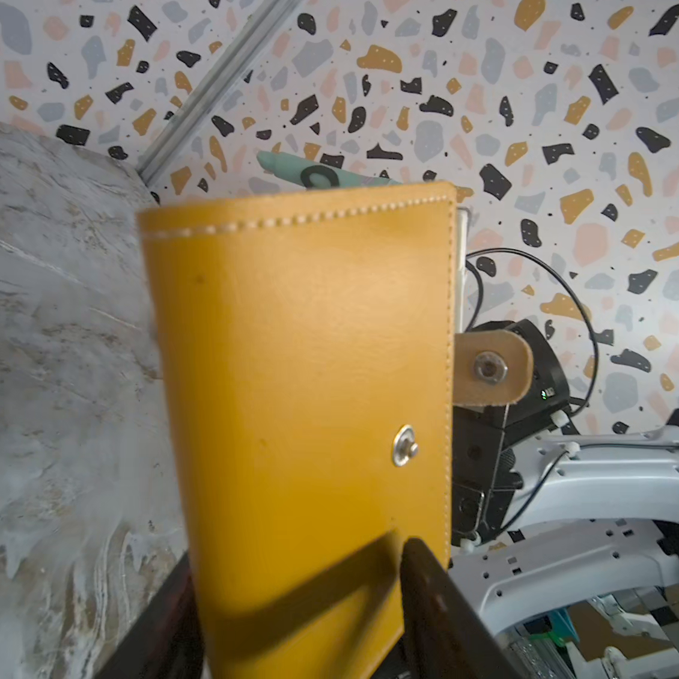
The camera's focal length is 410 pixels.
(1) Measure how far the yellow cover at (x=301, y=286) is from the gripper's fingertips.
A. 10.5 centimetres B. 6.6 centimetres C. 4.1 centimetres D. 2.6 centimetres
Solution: B
